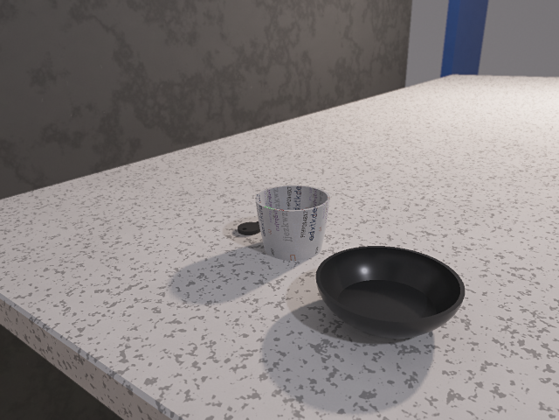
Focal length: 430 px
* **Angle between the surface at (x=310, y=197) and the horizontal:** 84°
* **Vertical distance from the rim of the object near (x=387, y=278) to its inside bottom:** 2 centimetres
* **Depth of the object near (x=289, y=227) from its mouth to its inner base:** 3 centimetres
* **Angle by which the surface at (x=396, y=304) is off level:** 0°
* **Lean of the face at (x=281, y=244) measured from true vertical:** 9°
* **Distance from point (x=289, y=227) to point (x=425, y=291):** 10 centimetres
